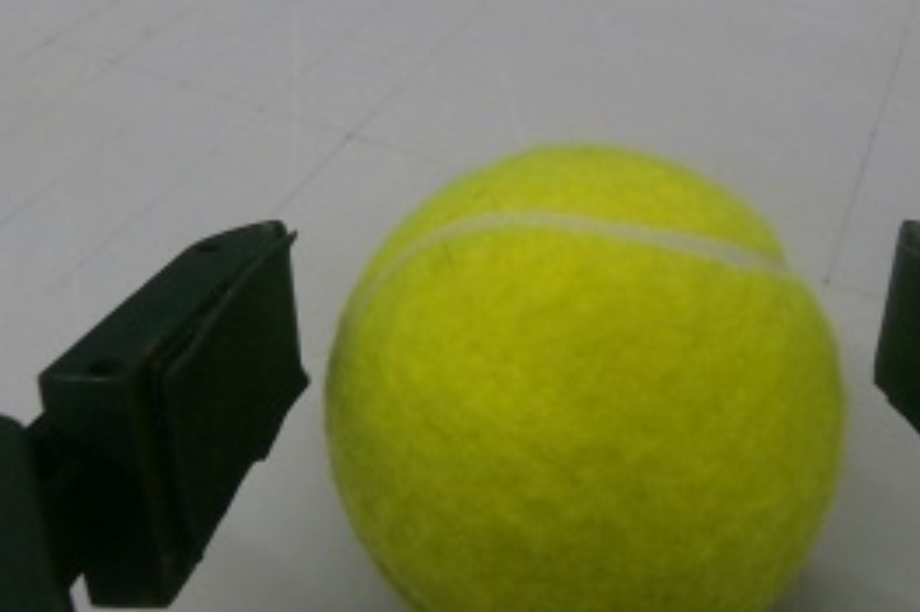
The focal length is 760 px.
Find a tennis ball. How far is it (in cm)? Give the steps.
Position in the image: (585, 389)
Endpoints: (327, 405), (841, 405)
Span in pixels = 841 - 327 = 514 px
Actual span ~ 4.9 cm
Depth = focal length * actual span / span in pixels = 760 * 4.9 / 514 = 7.2 cm
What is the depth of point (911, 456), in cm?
12.9
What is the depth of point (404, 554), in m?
0.074
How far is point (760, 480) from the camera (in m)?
0.075
